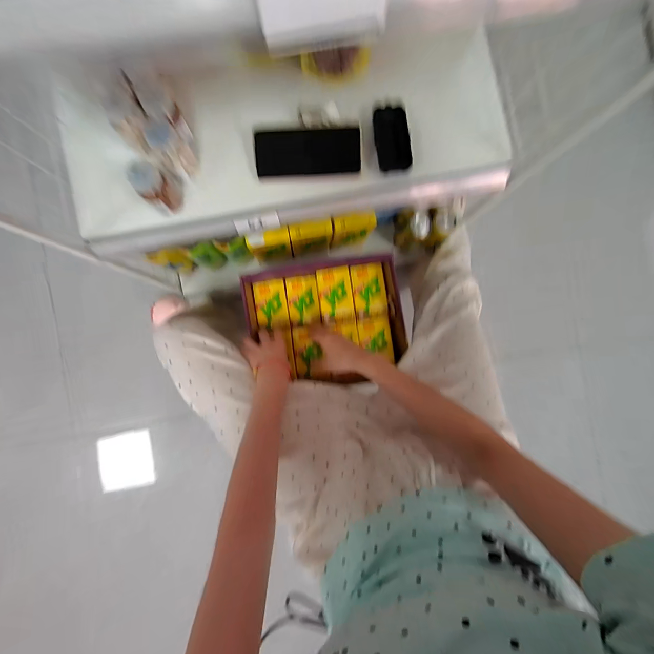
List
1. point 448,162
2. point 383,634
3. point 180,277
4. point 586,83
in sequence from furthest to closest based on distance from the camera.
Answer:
point 180,277 → point 448,162 → point 586,83 → point 383,634

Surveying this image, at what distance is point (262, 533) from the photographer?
339 millimetres

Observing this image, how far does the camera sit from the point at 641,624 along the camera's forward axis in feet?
0.564

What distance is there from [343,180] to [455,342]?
34.4 cm

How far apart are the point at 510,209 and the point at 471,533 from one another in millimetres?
518

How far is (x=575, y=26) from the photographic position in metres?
0.409

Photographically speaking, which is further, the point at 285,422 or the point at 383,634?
the point at 285,422

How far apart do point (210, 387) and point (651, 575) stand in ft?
1.560

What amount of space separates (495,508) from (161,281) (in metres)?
0.826

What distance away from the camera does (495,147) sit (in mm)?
572

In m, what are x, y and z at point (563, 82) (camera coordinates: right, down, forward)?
(0.320, -0.331, 0.444)

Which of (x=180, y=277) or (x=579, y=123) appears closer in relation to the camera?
(x=579, y=123)

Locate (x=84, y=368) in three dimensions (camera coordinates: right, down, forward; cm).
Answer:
(-76.1, 13.1, 102.9)

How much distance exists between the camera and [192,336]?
524 mm

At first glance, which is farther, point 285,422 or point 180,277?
point 180,277

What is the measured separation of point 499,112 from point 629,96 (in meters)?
0.224

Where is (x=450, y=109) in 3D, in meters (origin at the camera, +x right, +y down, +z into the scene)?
(0.235, -0.414, 0.623)

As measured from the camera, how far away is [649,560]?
19.2 centimetres

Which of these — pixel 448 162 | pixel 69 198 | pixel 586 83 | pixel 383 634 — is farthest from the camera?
pixel 448 162

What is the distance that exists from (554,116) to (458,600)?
594 mm

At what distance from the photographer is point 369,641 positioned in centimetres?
24.1

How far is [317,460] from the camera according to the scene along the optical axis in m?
0.462

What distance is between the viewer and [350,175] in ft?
1.700
